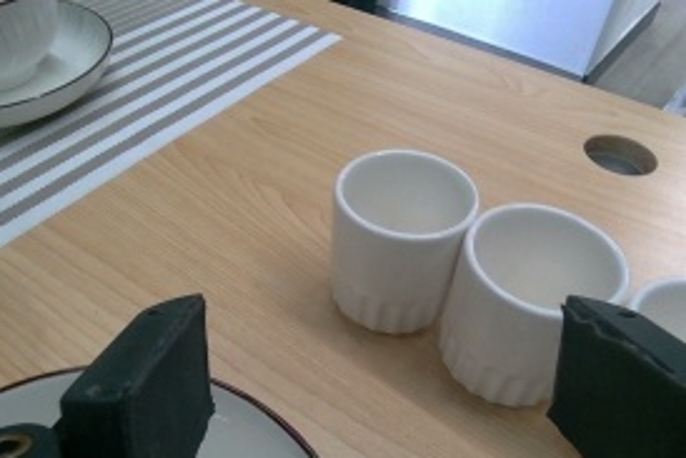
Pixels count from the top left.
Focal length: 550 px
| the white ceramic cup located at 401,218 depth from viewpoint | 10.7 inches |
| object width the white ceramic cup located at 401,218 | 2.1 inches |
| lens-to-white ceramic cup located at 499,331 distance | 8.1 inches |
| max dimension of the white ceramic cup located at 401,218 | 3.3 inches |
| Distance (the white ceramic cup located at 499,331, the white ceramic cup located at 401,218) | 3.5 inches |
